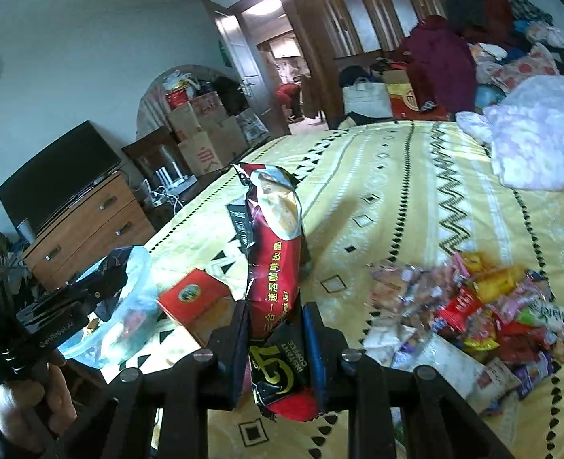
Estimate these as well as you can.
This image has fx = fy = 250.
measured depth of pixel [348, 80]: 159 cm
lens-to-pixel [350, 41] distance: 151 cm
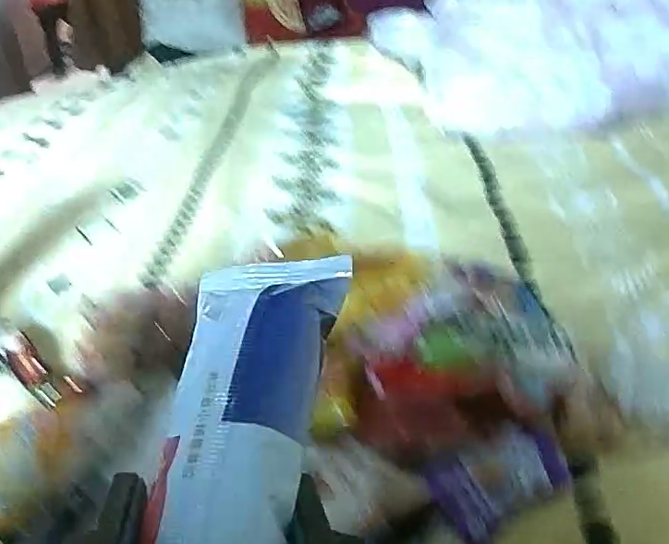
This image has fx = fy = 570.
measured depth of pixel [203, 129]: 81 cm
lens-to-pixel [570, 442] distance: 30 cm
